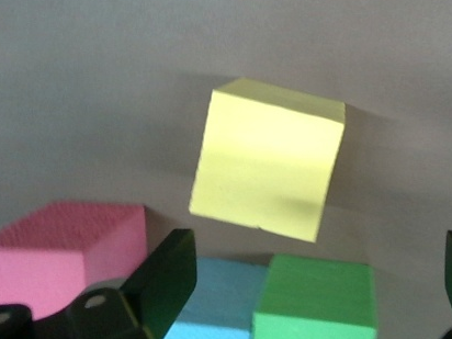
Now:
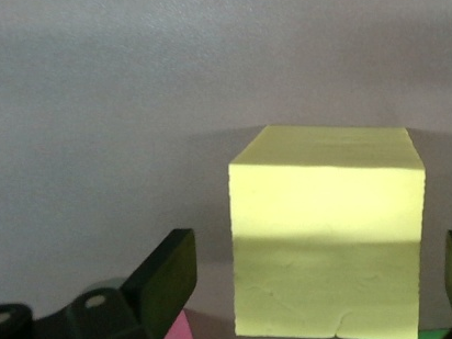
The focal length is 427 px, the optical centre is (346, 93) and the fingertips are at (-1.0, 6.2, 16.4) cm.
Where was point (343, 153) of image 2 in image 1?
[294, 104]
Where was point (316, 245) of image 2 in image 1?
[260, 161]
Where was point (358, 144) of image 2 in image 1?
[306, 102]
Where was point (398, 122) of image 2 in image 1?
[340, 97]
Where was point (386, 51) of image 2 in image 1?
[343, 43]
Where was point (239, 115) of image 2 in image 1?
[223, 65]
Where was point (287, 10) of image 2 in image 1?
out of view
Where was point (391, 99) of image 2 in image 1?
[338, 79]
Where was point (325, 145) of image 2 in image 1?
[282, 97]
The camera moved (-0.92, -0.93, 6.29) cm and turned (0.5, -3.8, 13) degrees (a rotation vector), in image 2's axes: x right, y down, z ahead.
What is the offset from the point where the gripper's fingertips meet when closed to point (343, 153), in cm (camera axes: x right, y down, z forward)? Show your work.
In image 1: (294, 104)
Lens distortion: small
With the camera's turn undone = (294, 104) rotated by (-0.5, 3.8, -13) degrees = (326, 116)
Parallax in y = 116 - 153 = -37 px
Pixels from centre = 116 - 93 = 23 px
Depth = (focal length × move down - pixels from centre × move ahead) / parallax = (427 × (-0.93) - 23 × 6.29) / (-37) = (-397.11 - 144.67) / (-37) = -541.78 / (-37) = 14.6 cm
Right of the camera = (x - centre x) × depth / focal length = (343 - 346) × 14.6 / 427 = -0.1 cm
Down from the camera = (y - centre y) × depth / focal length = (153 - 93) × 14.6 / 427 = 2.1 cm
Offset = (right, down, depth) - fingertips = (-0.1, 2.1, 14.6) - (-1.0, 6.2, 16.4) = (0.9, -4.1, -1.8) cm
Between the fingers? no
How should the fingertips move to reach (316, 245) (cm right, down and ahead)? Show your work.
In image 1: (260, 161)
Lens distortion: small
With the camera's turn undone = (260, 161) rotated by (-0.5, 3.8, -13) degrees = (306, 178)
Parallax in y = 178 - 245 = -67 px
Pixels from centre = 178 - 93 = 85 px
Depth = (focal length × move down - pixels from centre × move ahead) / parallax = (427 × (-0.93) - 85 × 6.29) / (-67) = (-397.11 - 534.65) / (-67) = -931.76 / (-67) = 13.9 cm
Right of the camera = (x - centre x) × depth / focal length = (316 - 346) × 13.9 / 427 = -1.0 cm
Down from the camera = (y - centre y) × depth / focal length = (245 - 93) × 13.9 / 427 = 4.9 cm
Offset = (right, down, depth) - fingertips = (-1.0, 4.9, 13.9) - (-1.0, 6.2, 16.4) = (0.0, -1.3, -2.5) cm
Between the fingers? maybe
